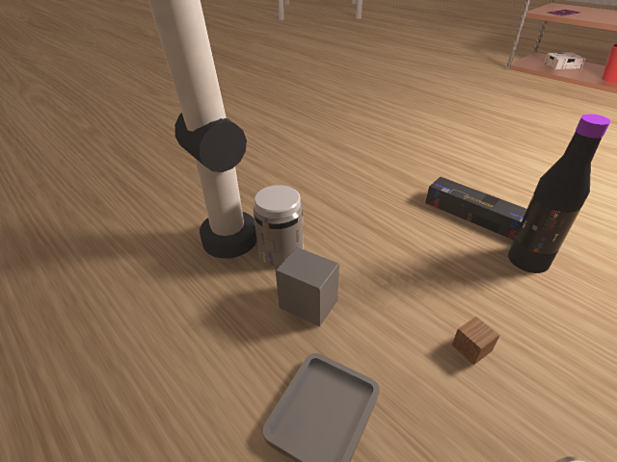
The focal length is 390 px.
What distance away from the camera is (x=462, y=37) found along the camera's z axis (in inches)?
63.60

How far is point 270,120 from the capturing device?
1020 millimetres

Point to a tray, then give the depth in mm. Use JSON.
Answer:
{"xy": [322, 412], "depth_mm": 428}

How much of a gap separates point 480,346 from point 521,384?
6.4 centimetres

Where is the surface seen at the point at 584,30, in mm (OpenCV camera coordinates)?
(1177, -857, 1661)

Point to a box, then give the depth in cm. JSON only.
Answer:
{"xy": [475, 207], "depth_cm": 66.0}

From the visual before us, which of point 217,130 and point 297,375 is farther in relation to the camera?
point 217,130

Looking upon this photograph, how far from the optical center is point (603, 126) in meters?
0.451

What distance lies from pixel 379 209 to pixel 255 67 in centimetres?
88.8

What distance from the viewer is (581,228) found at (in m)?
0.664

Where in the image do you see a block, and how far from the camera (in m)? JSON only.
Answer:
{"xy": [475, 340], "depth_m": 0.459}

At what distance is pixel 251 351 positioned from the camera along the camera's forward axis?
1.614 feet

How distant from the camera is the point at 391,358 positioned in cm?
48.1

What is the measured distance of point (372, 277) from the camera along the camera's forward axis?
0.586 metres

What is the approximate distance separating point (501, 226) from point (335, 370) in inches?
15.05

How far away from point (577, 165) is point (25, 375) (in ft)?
2.378

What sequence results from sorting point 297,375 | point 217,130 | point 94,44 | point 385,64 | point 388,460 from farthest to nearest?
1. point 94,44
2. point 385,64
3. point 217,130
4. point 297,375
5. point 388,460

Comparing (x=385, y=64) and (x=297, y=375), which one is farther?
(x=385, y=64)

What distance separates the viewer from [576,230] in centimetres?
66.0

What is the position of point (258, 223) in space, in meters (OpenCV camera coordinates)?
(-0.071, -0.010, 0.559)
